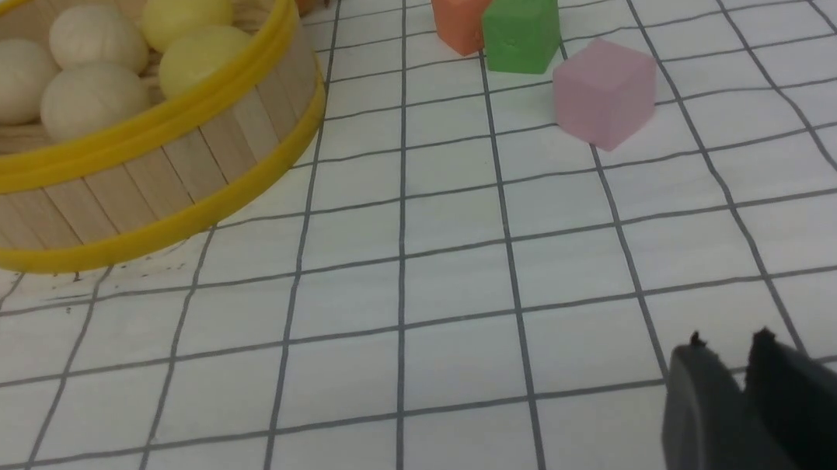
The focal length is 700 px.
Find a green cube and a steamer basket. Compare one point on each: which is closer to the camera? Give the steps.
Green cube: at (522, 36), depth ≈ 38.4 cm
Steamer basket: at (73, 205), depth ≈ 31.7 cm
Comparison: 31.7 < 38.4
Closer: steamer basket
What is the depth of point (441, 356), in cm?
27.6
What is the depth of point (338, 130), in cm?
39.8
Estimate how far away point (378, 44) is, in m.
0.455
